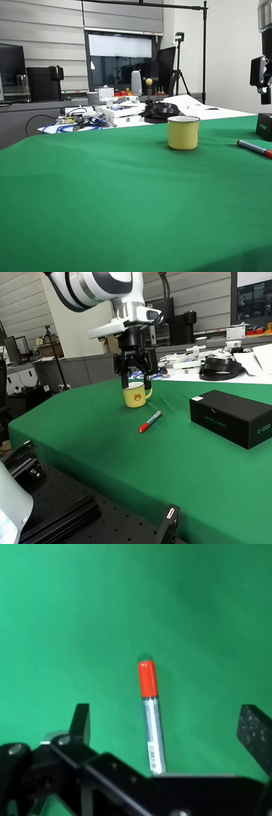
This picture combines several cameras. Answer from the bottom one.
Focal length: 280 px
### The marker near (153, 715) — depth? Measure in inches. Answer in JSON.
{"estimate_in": 11.5}

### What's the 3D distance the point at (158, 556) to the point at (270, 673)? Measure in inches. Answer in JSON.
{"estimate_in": 6.5}

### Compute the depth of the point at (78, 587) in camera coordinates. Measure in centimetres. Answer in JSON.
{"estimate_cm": 28.0}

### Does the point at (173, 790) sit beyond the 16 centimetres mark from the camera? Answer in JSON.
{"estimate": false}

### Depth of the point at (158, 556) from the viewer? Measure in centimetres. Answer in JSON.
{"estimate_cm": 27.7}

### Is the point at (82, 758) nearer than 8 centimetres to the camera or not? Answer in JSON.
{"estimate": false}

